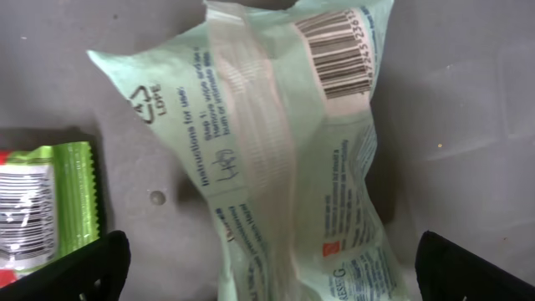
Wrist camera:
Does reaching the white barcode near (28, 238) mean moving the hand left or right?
Left.

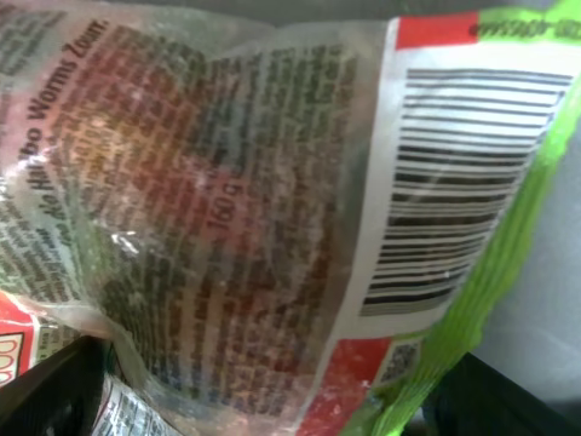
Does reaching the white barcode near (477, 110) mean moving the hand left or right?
Right.

